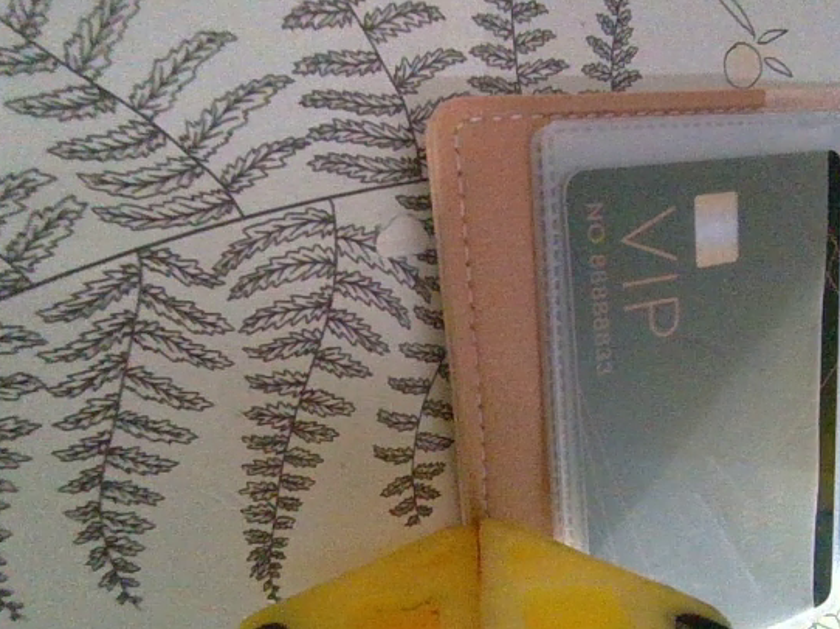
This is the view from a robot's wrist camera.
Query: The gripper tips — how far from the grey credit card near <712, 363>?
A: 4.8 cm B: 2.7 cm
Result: A
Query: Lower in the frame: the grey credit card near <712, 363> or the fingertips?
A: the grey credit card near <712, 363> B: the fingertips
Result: B
